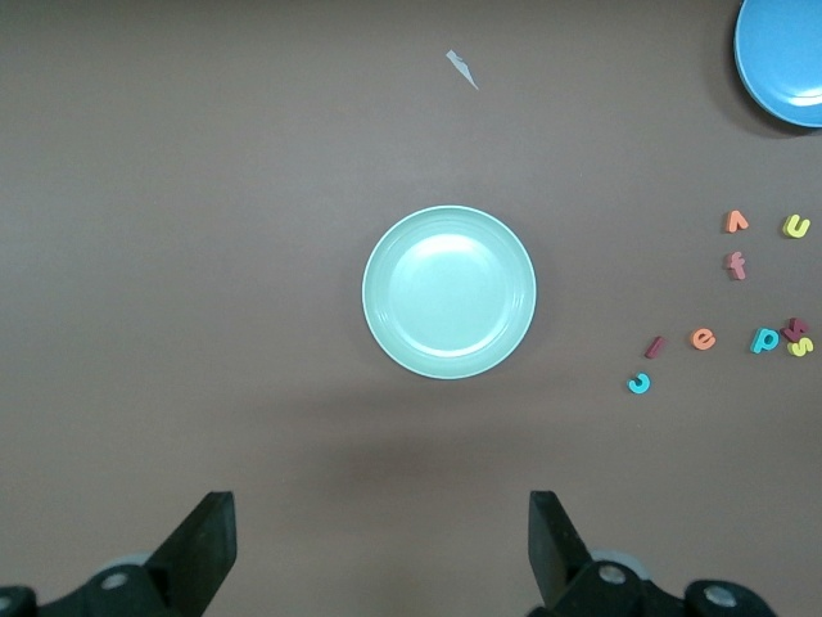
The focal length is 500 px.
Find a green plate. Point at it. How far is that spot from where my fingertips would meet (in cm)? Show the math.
Where the fingertips would meet: at (383, 502), depth: about 16.4 cm
Green plate: at (450, 282), depth: about 58.4 cm
Forward = object depth - fingertip depth = 58.4 - 16.4 = 42.0 cm
Right of the fingertips: about 5.1 cm
Down from the fingertips: about -10.0 cm
Distance = sqrt(forward^2 + right^2 + down^2) = sqrt(42.0^2 + 5.1^2 + (-10.0)^2) = 43.5 cm
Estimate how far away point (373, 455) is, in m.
0.609
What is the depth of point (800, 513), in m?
0.617
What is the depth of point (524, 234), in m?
0.586
